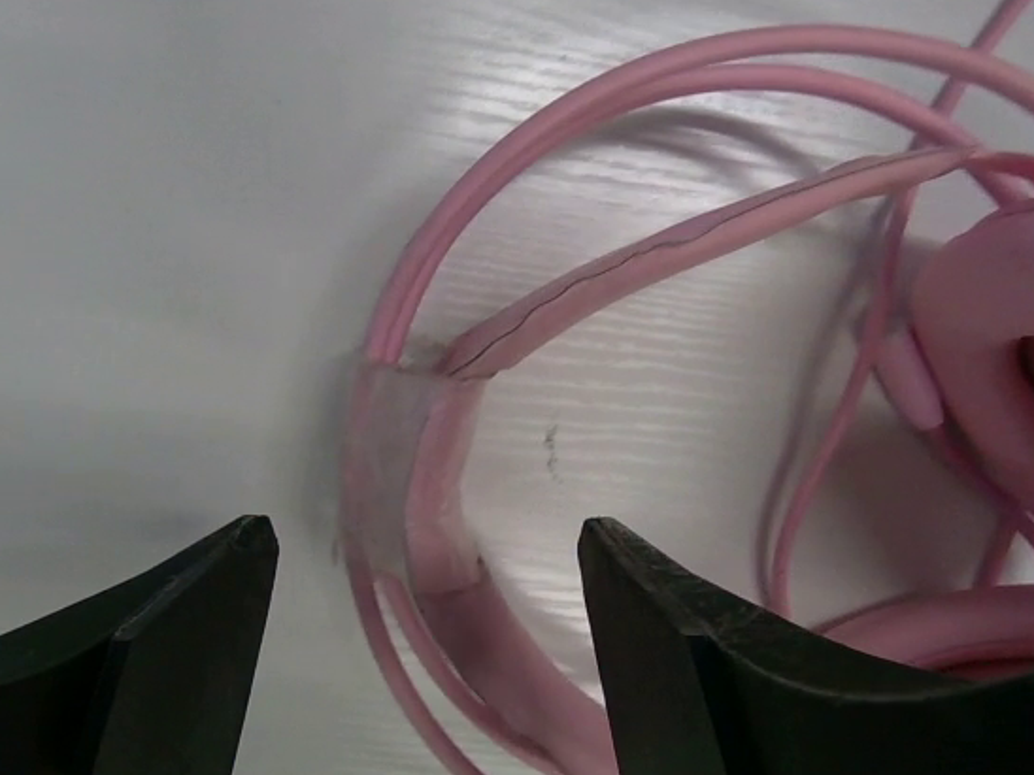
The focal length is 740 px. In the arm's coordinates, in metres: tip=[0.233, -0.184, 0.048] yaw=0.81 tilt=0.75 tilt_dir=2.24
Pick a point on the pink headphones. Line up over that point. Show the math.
Pink headphones: at (957, 372)
Going straight down, the gripper lands at: (417, 512)
Error right in the picture ≈ 0.136 m
Error up in the picture ≈ 0.030 m
Picture right, in the arm's axes = (cos(yaw), sin(yaw)) = (cos(0.81), sin(0.81)) = (0.689, 0.724)
Picture up, in the arm's axes = (-sin(yaw), cos(yaw)) = (-0.724, 0.689)
Move = error right * picture right + error up * picture up = 0.136 * (0.689, 0.724) + 0.030 * (-0.724, 0.689) = (0.072, 0.119) m
Goal = tip + move = (0.233, -0.184) + (0.072, 0.119) = (0.305, -0.065) m
Distance to move = sqrt(0.072^2 + 0.119^2) = 0.139 m
Lined up already (within 0.02 m)? 0.139 >= 0.02, so no
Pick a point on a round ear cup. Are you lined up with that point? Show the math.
Round ear cup: at (982, 293)
Going straight down, the gripper lands at: (417, 512)
Error right in the picture ≈ 0.128 m
Error up in the picture ≈ 0.048 m
Picture right, in the arm's axes = (cos(yaw), sin(yaw)) = (cos(0.81), sin(0.81)) = (0.689, 0.724)
Picture up, in the arm's axes = (-sin(yaw), cos(yaw)) = (-0.724, 0.689)
Move = error right * picture right + error up * picture up = 0.128 * (0.689, 0.724) + 0.048 * (-0.724, 0.689) = (0.053, 0.126) m
Goal = tip + move = (0.233, -0.184) + (0.053, 0.126) = (0.286, -0.058) m
Distance to move = sqrt(0.053^2 + 0.126^2) = 0.137 m
Lined up (within 0.02 m)? 0.137 >= 0.02, so no
